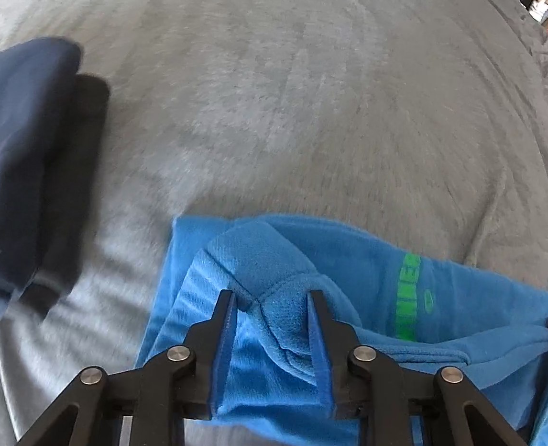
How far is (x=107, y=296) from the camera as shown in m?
0.170

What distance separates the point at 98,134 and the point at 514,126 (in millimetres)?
510

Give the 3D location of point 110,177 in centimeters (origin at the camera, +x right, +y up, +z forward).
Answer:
(-12.0, 3.4, 19.2)

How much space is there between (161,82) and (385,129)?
204 millimetres

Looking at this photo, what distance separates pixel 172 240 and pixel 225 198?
49 mm

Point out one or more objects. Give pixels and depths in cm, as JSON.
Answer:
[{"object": "grey plush blanket", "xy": [297, 57], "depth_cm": 25.5}]

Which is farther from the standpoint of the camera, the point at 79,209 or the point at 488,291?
the point at 488,291

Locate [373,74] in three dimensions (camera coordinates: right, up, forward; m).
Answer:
(0.104, 0.155, 0.269)

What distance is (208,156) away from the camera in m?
0.209

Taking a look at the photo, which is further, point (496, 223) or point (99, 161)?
point (496, 223)

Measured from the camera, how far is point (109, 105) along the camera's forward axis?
207 millimetres

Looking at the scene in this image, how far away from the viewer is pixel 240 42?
0.249 m

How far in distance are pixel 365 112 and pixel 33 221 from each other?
26.8 centimetres

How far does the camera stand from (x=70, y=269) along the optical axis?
157 mm

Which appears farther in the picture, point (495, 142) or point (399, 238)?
point (495, 142)

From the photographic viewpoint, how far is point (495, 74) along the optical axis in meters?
0.347

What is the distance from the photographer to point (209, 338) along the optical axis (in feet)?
0.270

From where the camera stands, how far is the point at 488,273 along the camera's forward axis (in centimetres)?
21.7
